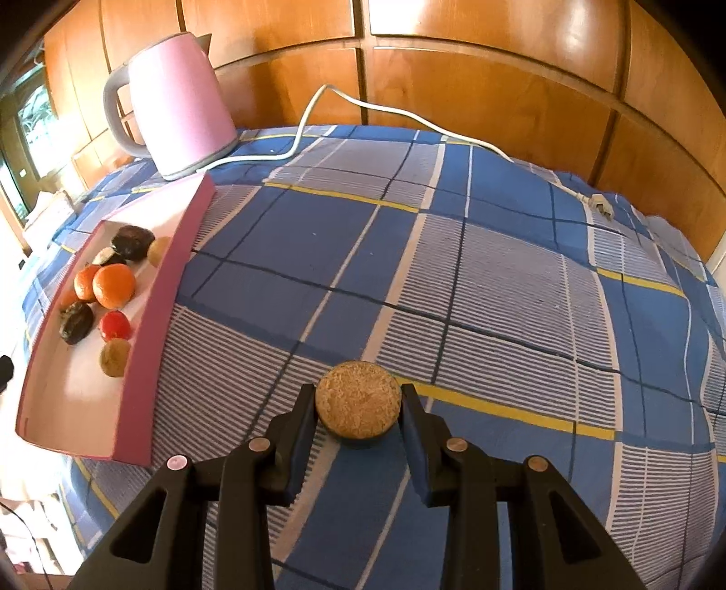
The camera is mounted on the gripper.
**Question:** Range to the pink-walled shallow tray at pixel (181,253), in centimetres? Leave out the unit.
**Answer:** 18.8

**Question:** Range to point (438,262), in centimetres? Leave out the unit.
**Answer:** 19.2

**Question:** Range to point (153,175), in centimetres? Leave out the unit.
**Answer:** 38.2

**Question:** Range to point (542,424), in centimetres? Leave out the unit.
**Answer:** 11.9

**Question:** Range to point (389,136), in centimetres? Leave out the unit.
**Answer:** 32.3

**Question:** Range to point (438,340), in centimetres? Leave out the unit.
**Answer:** 15.5

